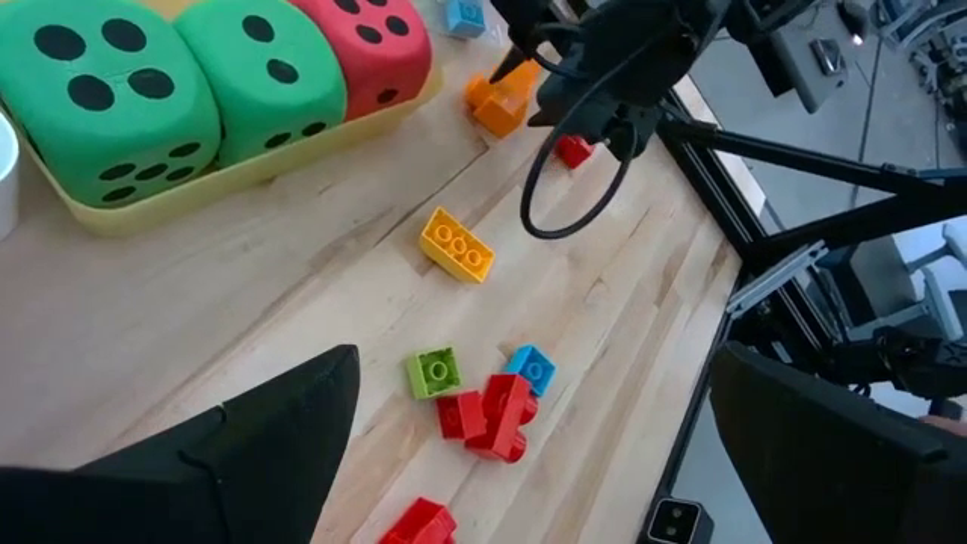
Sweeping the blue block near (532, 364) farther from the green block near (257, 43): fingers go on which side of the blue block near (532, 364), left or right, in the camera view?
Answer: Left
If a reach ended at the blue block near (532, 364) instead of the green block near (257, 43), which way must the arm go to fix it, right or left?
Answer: Left
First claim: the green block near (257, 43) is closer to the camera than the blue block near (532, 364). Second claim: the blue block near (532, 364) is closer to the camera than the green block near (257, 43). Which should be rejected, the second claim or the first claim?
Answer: The second claim
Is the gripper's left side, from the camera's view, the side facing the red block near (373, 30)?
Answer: Yes
